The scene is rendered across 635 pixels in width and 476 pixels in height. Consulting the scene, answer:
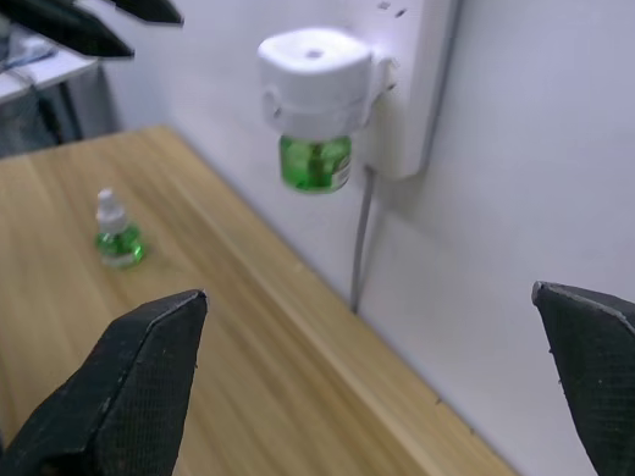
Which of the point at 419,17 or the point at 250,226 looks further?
the point at 250,226

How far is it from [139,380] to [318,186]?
0.23 metres

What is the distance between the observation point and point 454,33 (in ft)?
0.87

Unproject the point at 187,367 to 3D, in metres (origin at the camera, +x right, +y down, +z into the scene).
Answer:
(-0.025, 0.025, 0.091)

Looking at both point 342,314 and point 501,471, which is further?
point 342,314

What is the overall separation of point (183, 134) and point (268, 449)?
1.729 feet

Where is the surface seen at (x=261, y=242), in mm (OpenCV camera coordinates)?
(-61, 6, 535)

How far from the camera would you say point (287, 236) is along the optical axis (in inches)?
21.29

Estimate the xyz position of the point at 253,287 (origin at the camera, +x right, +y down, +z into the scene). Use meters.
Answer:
(-0.063, 0.050, 0.476)

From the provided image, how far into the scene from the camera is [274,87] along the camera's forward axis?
0.852 feet

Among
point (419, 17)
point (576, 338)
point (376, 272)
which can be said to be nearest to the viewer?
point (576, 338)

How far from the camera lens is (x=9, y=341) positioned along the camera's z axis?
1.350 feet

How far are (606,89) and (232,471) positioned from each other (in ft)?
1.05

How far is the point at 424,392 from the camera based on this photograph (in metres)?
0.39

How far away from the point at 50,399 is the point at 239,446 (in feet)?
1.02

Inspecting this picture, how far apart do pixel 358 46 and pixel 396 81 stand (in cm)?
3.3

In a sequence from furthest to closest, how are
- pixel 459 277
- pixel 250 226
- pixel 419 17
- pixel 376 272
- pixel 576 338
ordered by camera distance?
pixel 250 226, pixel 376 272, pixel 459 277, pixel 419 17, pixel 576 338

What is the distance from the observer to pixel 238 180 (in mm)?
614

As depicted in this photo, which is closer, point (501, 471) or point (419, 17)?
point (419, 17)

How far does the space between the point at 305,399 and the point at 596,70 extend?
298mm

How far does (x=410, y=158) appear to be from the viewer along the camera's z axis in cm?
30.2

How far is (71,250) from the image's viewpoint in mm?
507

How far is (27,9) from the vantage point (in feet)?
1.00
